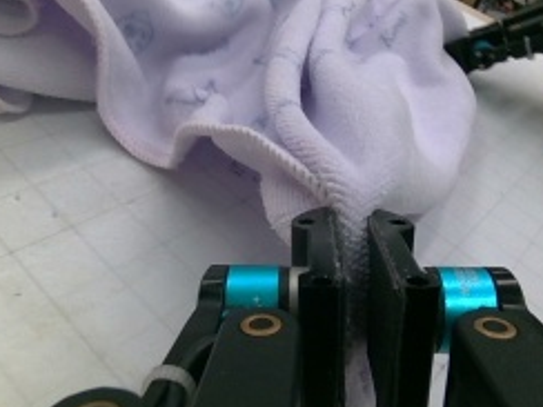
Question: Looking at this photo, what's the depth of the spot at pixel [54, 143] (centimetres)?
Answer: ~19.5 cm

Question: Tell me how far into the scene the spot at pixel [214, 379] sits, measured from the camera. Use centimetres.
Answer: ~5.8 cm

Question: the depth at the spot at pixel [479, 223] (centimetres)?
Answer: ~22.0 cm

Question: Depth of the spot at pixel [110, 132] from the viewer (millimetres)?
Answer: ~200 mm

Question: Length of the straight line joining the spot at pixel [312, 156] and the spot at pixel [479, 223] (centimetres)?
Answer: ~13.7 cm

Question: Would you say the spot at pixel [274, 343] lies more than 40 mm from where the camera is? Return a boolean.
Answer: True

